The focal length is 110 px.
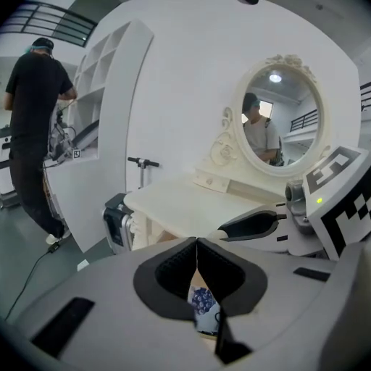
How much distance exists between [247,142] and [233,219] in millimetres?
475

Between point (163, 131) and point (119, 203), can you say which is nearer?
point (119, 203)

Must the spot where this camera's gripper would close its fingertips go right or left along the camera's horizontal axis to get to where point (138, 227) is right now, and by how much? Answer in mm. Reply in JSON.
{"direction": "left", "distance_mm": 193}

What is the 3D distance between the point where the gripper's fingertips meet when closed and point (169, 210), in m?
0.23

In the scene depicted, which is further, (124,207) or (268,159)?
(124,207)

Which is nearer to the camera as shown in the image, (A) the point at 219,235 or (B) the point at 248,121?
(A) the point at 219,235

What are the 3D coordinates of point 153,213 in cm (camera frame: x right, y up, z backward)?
(-9.1, -8.0, -30.7)

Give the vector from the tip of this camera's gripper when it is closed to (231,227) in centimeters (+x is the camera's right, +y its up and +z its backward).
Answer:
(5.3, -1.4, -4.6)

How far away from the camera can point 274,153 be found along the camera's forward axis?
46.6 centimetres

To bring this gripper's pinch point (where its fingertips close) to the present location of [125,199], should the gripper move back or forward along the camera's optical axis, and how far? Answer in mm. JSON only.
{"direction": "forward", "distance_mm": 230}

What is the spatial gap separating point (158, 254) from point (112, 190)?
1.02 meters

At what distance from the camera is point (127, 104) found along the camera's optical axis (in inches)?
27.24

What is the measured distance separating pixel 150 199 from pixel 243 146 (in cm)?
49.1

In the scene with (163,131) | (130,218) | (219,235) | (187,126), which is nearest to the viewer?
(219,235)

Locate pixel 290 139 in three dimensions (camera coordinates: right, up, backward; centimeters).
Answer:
(55.7, 24.9, -41.2)

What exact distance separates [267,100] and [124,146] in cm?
106.0

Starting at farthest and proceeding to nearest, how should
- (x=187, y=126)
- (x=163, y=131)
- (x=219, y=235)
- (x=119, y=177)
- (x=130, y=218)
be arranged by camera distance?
1. (x=119, y=177)
2. (x=163, y=131)
3. (x=187, y=126)
4. (x=130, y=218)
5. (x=219, y=235)

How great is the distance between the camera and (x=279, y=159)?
1.508ft

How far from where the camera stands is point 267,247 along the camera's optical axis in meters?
0.08

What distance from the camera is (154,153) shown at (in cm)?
76.6

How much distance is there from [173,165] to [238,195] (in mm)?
449

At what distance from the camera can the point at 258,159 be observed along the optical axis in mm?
481

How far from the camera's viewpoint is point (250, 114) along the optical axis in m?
0.46

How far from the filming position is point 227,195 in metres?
0.49

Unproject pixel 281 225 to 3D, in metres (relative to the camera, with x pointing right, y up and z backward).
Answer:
(0.103, -0.045, -0.090)

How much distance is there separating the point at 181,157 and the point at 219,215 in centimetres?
45.9

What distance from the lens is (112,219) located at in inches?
21.75
